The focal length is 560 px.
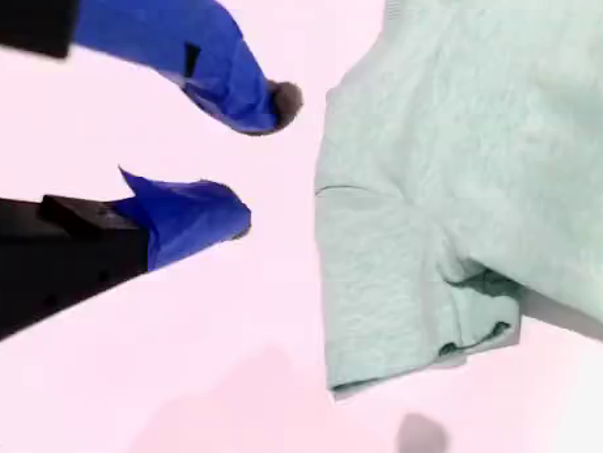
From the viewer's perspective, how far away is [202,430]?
0.21 m

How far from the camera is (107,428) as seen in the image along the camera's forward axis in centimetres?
24.5

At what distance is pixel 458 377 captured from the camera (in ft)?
0.54

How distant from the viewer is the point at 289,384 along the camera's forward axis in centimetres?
19.9

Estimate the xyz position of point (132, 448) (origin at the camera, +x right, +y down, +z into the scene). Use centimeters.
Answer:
(-6.9, 10.0, 23.2)

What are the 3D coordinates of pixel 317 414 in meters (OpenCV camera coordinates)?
(0.005, 0.069, 0.187)

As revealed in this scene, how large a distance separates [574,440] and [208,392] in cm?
13.1

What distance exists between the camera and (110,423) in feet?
0.81

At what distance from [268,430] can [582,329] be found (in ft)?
0.35

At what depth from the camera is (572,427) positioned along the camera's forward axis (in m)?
0.14

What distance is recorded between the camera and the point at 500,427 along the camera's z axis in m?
0.15

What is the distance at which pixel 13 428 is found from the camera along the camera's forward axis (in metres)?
0.27

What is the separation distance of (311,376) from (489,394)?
6.1cm

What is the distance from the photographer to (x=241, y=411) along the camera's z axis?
20.7 centimetres

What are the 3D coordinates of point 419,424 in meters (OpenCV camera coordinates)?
(0.034, 0.063, 0.165)

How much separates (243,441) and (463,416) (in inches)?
3.23
